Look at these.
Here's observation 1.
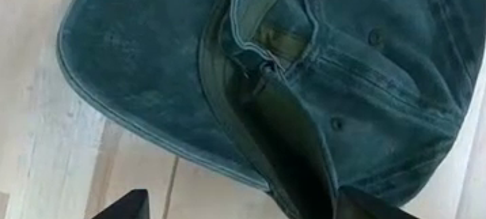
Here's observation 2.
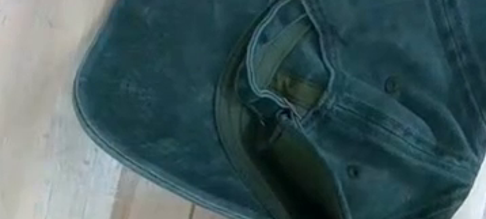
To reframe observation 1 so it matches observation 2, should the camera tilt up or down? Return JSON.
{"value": "up"}
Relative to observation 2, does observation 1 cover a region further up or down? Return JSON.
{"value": "down"}
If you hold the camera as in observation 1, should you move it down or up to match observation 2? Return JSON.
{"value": "up"}
